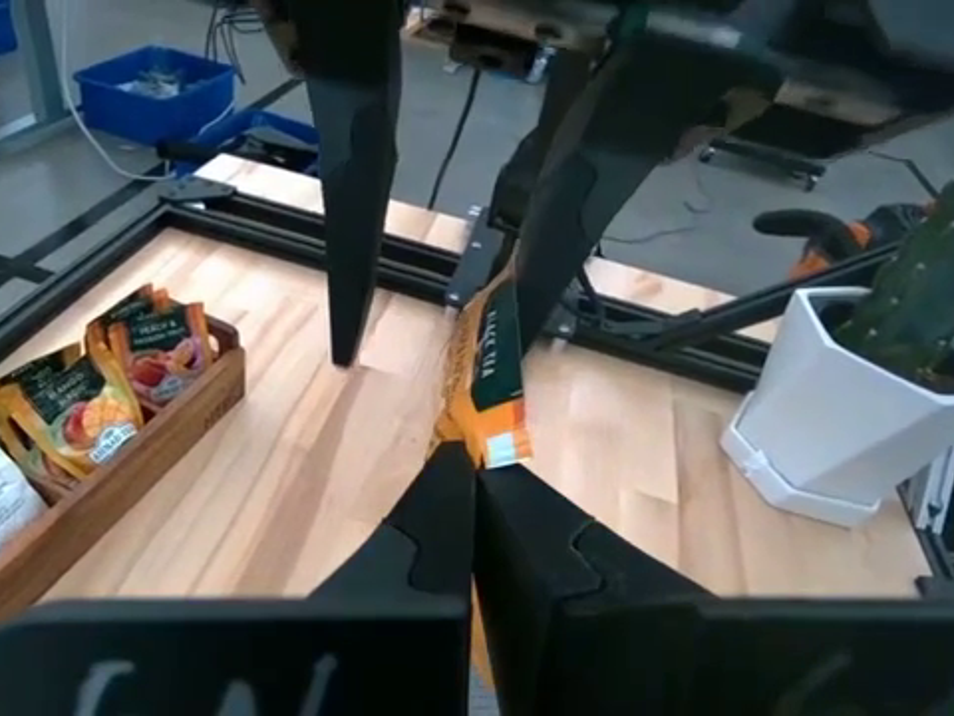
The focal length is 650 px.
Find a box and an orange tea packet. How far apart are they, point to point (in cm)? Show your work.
Box: pixel (144, 118), depth ~ 259.6 cm
Orange tea packet: pixel (78, 416), depth ~ 38.7 cm
Difference in the image plane ~ 135.8 cm
Depth difference = 259.6 - 38.7 = 220.9 cm
Distance = sqrt(difference in the image plane**2 + depth difference**2) = sqrt(135.8**2 + 220.9**2) = 259.3 cm
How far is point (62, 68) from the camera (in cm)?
266.6
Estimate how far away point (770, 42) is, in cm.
12.4
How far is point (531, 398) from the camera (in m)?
0.56
